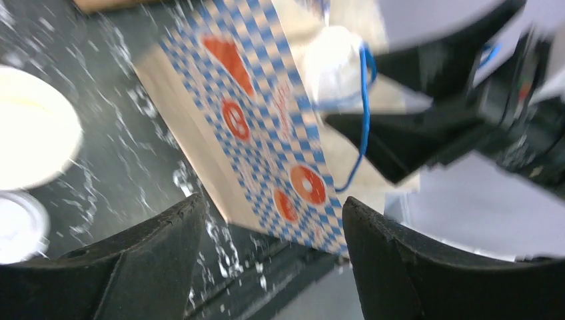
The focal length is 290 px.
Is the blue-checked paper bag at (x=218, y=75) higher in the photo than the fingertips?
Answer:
Yes.
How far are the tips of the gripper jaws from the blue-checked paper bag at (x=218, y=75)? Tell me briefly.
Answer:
About 0.176 metres from the blue-checked paper bag at (x=218, y=75).
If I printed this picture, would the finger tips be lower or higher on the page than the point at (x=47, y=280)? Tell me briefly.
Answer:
In the picture, the finger tips appear higher than the point at (x=47, y=280).
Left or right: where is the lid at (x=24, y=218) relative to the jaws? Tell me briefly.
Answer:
For the lid at (x=24, y=218), it's left.
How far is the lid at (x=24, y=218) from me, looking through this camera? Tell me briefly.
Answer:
0.313 metres from the camera.
